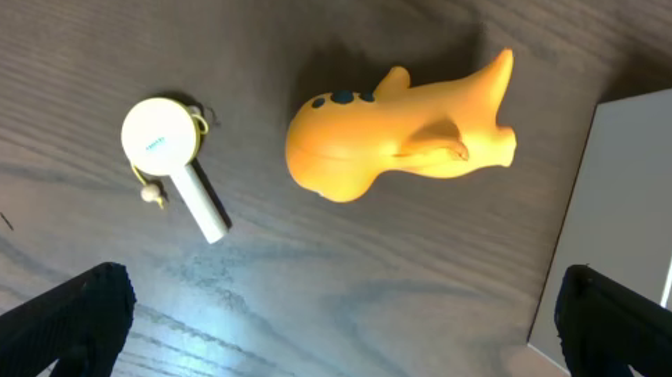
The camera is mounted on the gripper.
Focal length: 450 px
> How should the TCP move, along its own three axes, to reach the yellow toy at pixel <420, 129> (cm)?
Move 4.7 centimeters right, 4.1 centimeters down and 16.1 centimeters forward.
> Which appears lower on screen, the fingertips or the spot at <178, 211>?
In the image, the fingertips appear lower than the spot at <178, 211>.
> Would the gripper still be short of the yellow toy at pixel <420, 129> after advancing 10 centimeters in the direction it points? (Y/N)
Y.
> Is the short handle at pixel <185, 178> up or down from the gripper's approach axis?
It's down.
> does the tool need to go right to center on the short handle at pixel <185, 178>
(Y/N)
N.
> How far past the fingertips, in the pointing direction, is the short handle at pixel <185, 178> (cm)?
Around 17.8 centimeters to go.
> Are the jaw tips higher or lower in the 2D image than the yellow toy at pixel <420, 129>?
The jaw tips are lower in the 2D image.
